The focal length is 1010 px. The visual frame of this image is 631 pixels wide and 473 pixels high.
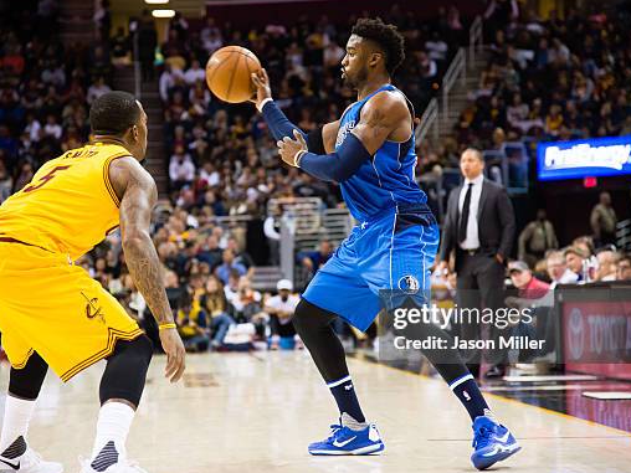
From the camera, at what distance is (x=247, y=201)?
16624 mm

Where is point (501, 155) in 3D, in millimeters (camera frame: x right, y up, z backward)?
(3068, 1334, -16680)

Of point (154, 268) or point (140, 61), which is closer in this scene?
point (154, 268)

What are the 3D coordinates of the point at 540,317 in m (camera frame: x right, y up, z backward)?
(1.89, -0.68, -8.47)

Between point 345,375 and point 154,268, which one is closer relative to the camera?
point 154,268

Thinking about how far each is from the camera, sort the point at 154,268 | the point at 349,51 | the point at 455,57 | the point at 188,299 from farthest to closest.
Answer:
the point at 455,57 → the point at 188,299 → the point at 349,51 → the point at 154,268

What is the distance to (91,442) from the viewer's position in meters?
5.23

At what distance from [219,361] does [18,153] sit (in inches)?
356

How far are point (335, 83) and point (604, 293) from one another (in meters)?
13.3

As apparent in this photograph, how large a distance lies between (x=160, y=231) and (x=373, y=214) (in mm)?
10674

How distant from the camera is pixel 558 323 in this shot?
8.32m

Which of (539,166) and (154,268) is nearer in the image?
(154,268)

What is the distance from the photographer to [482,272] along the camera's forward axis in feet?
26.4

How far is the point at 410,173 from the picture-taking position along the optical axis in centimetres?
472

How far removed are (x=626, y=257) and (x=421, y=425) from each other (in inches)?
158

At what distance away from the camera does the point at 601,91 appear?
1937 centimetres

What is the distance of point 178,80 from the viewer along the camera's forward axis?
20.6 metres

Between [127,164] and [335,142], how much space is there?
56.5 inches

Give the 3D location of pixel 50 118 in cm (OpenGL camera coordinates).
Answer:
(-501, 223, -1905)

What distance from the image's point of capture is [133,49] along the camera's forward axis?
22.3 m

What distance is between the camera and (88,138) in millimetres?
18804

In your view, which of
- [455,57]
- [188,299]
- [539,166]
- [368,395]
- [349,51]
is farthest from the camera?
[455,57]

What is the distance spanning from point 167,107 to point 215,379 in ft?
40.5
